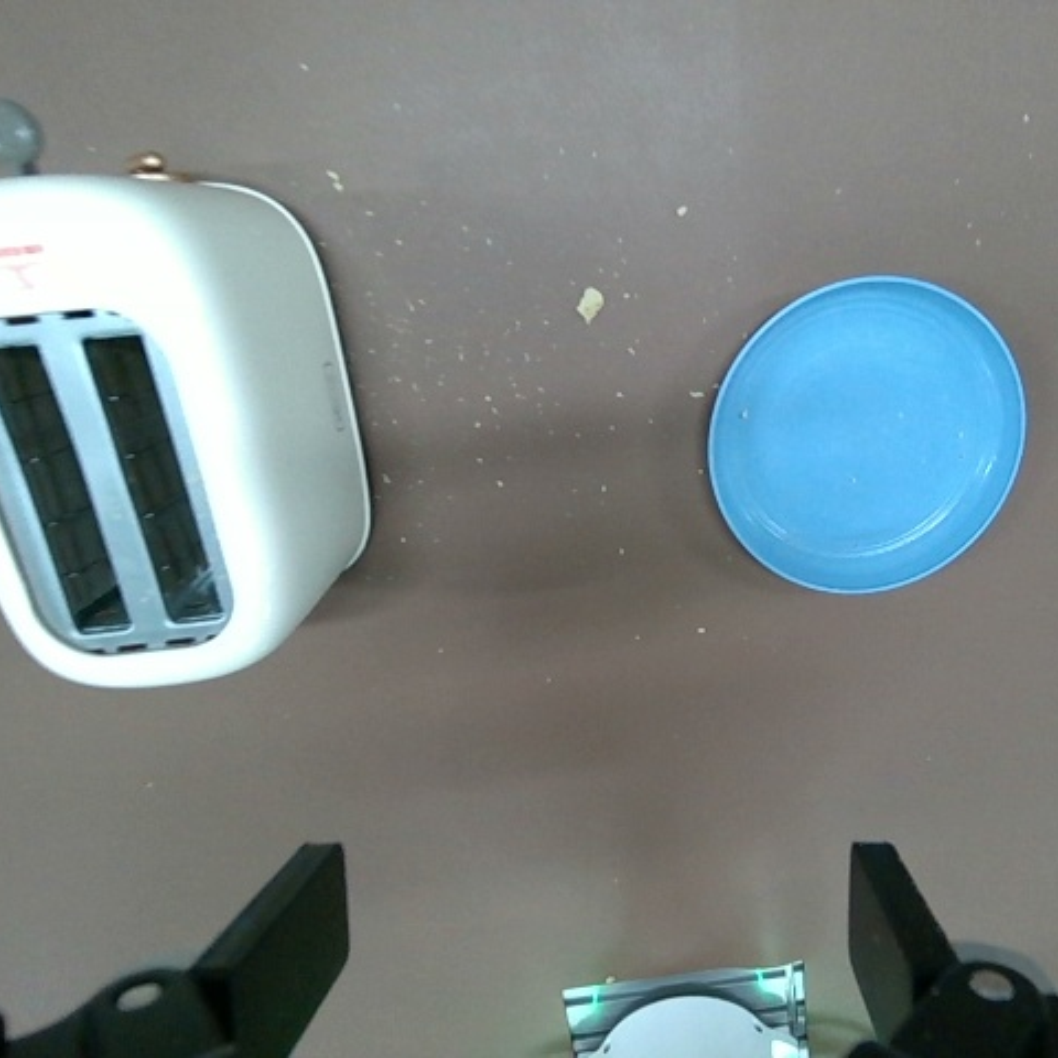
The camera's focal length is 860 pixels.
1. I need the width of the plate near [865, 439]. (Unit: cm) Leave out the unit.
19.8
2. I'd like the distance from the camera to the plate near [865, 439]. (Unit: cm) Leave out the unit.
54.2
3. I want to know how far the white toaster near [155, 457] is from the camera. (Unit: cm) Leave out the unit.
38.8
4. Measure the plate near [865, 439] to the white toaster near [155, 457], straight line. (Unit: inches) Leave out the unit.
15.5
